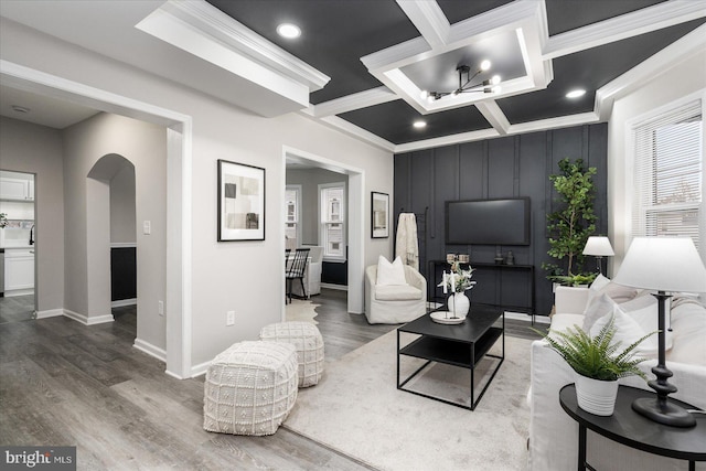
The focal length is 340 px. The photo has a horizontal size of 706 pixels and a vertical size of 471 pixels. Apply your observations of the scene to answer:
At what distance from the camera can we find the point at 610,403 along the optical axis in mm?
1387

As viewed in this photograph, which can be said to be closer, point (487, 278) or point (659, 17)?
point (659, 17)

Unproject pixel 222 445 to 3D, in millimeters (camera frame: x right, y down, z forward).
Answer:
(-786, 1261, 2070)

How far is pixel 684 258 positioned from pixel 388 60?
2.36m

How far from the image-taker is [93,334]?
4.14 metres

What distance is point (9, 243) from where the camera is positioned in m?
6.96

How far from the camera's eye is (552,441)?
1.69 meters

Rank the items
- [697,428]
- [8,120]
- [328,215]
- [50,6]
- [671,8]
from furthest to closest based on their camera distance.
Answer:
[328,215] → [8,120] → [671,8] → [50,6] → [697,428]

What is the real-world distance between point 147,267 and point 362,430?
277 cm

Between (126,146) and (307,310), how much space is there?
3305 mm

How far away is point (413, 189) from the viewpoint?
6055 millimetres

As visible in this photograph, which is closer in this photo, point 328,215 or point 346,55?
point 346,55

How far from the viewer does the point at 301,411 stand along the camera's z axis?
7.97ft

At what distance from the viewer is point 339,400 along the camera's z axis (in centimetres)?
260

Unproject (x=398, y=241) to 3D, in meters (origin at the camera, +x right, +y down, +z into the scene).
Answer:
(0.77, 0.09, 5.79)

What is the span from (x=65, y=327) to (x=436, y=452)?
485 centimetres

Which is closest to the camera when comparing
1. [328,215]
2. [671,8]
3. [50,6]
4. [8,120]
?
[50,6]

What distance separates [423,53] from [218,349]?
3150 mm

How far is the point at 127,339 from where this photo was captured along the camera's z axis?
400 cm

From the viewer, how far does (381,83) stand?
3.50m

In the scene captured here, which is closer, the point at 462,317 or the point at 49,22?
the point at 49,22

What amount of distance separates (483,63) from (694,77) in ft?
5.11

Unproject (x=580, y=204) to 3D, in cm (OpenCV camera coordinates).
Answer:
(291, -40, 440)
